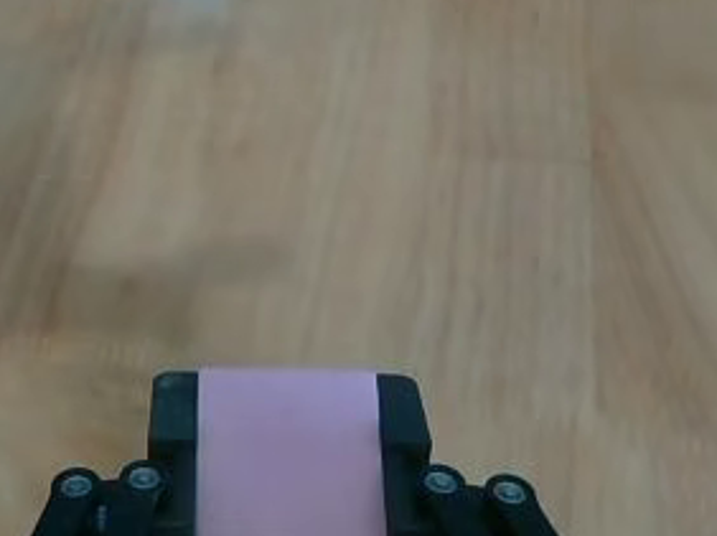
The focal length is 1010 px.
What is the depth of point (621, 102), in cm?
29.3
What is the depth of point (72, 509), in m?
0.14
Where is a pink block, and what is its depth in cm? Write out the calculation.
Pixel: (291, 458)
Edges: (199, 481), (380, 481)
Span in pixels = 380 − 199 = 181 px
Real span ≈ 2.8 cm
Depth = focal length × real span ÷ span in pixels = 1010 × 2.8 ÷ 181 = 15.6 cm
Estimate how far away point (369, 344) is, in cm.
24.7
